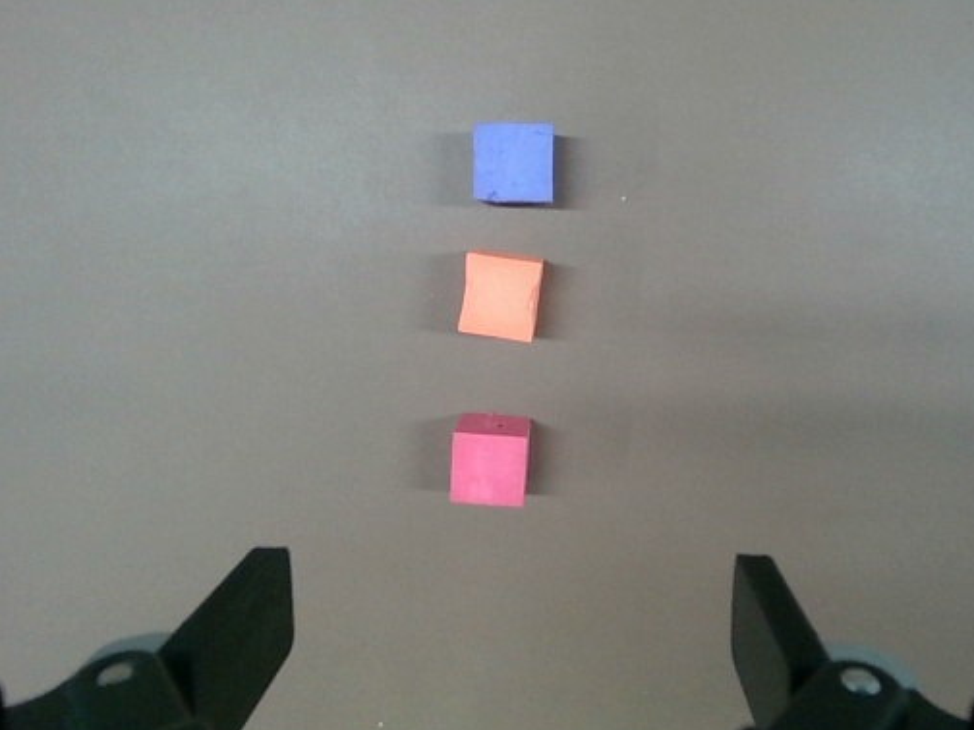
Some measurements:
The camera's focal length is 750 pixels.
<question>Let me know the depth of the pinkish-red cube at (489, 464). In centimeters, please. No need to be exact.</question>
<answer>around 60cm</answer>
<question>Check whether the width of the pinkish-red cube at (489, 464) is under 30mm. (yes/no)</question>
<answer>no</answer>
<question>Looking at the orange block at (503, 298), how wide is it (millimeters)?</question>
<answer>around 61mm</answer>
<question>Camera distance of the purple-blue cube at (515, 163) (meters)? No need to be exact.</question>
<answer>around 0.58m</answer>
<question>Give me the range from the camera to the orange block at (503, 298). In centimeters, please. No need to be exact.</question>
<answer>around 60cm</answer>
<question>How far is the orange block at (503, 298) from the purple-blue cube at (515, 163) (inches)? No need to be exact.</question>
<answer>around 4in</answer>
